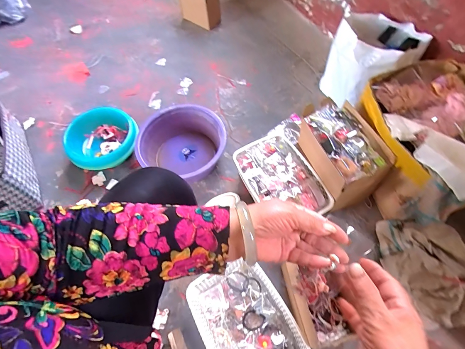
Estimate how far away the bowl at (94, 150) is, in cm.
93.4
